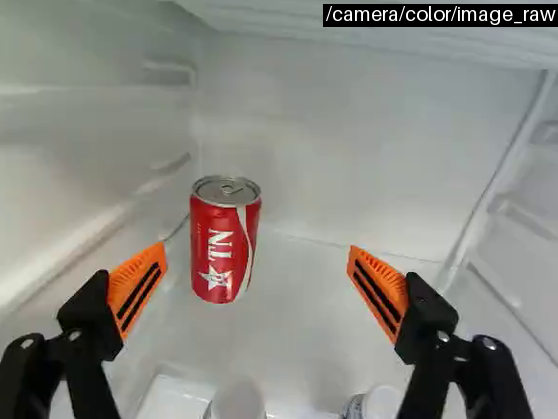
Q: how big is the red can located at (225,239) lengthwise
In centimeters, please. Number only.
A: 11.1
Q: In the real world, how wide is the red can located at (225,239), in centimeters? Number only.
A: 5.2
